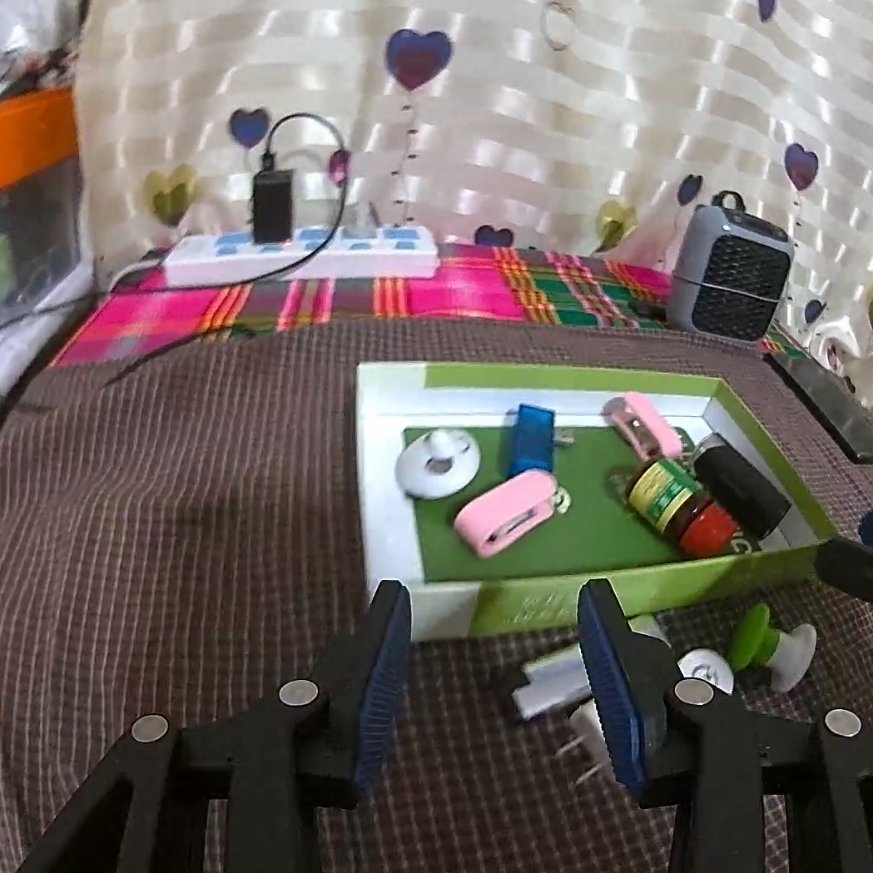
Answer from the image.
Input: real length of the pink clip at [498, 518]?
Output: About 0.050m.
